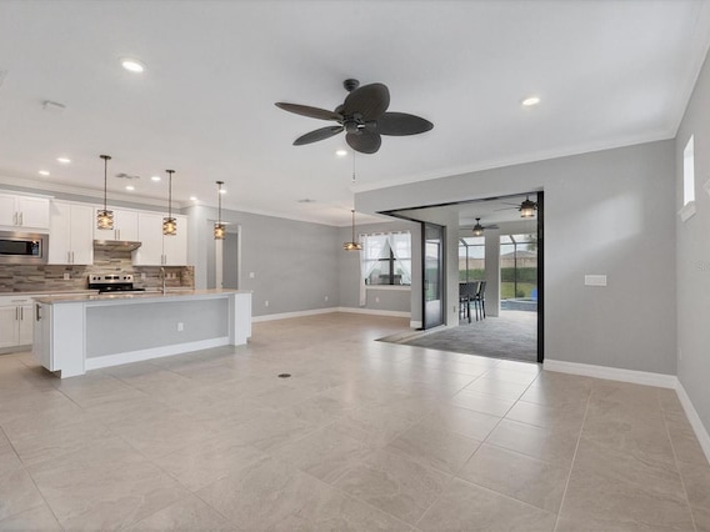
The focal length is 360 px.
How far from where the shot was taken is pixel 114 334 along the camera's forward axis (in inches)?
182

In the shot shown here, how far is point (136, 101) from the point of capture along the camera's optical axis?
10.2 feet

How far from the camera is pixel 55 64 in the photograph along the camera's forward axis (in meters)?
2.54

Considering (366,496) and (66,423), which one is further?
(66,423)

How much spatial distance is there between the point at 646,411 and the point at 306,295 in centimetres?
772

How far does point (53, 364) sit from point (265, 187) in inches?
157

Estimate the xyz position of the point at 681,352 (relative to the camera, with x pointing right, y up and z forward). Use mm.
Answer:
(3139, -836, 3583)

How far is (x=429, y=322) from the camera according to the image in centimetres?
750

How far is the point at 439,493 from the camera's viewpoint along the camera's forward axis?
2012mm

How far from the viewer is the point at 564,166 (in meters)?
4.50

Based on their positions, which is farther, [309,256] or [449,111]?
[309,256]

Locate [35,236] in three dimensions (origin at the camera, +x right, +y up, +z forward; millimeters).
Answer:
(-5109, 470, 5535)

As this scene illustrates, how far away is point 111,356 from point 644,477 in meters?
5.44

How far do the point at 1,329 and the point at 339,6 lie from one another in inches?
253

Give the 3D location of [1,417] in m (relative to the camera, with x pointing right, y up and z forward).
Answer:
(-2.97, -1.28, 2.90)

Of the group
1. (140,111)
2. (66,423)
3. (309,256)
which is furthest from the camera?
(309,256)

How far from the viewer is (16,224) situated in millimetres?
5297

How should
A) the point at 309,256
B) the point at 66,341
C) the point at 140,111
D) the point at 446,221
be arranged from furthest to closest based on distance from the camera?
the point at 309,256
the point at 446,221
the point at 66,341
the point at 140,111

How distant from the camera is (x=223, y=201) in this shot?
7.56 meters

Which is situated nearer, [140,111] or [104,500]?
[104,500]

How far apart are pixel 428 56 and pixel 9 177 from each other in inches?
260

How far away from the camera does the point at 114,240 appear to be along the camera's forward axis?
20.8 ft

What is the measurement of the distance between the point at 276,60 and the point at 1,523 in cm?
309
